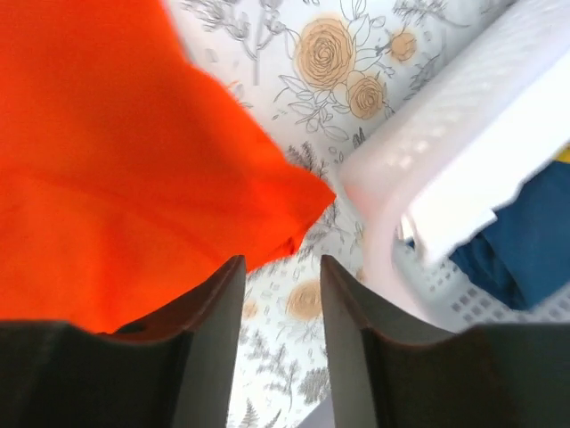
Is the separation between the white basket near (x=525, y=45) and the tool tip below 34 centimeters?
Yes
